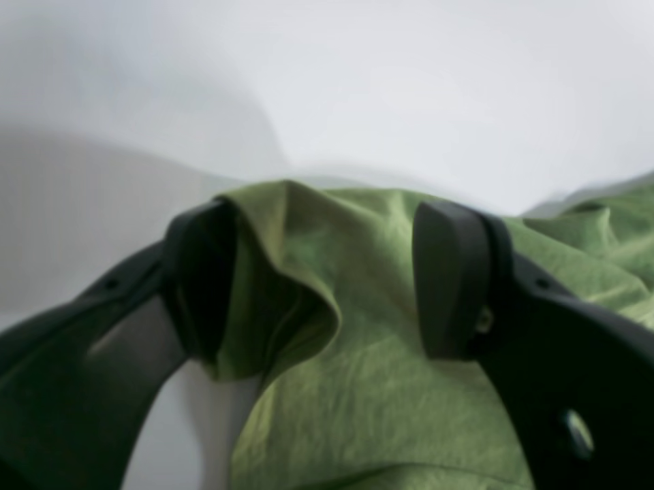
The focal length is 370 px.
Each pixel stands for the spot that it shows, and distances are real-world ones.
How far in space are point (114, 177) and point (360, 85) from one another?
10.8 cm

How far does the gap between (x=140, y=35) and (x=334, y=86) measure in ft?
0.248

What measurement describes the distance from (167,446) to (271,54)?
0.520 feet

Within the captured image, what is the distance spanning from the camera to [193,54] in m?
0.139

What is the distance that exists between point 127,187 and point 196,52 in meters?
0.057

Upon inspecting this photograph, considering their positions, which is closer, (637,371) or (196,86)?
(637,371)

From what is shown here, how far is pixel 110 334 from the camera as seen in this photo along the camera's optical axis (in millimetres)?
66

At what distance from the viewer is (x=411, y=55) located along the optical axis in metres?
0.179

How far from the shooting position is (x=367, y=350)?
6.59 inches

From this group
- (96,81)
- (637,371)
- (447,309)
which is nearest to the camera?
(637,371)

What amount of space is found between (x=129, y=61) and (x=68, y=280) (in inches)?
3.09

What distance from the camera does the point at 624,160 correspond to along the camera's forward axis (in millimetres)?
255

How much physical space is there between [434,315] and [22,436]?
0.262 ft

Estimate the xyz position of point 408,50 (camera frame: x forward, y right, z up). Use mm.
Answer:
(179, 39, 94)

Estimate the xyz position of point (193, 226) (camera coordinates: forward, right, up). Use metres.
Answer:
(0.087, -0.031, 0.004)

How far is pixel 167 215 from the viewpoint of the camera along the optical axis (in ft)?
0.450

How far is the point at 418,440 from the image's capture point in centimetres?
18.3

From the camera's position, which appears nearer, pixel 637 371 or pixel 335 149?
pixel 637 371

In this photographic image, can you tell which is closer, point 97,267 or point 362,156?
point 97,267

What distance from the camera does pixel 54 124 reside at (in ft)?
0.401

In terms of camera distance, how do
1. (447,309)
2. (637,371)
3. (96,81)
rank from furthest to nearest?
1. (96,81)
2. (447,309)
3. (637,371)

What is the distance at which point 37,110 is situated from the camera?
0.395 ft

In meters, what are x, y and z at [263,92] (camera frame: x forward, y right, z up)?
(0.150, -0.025, 0.061)
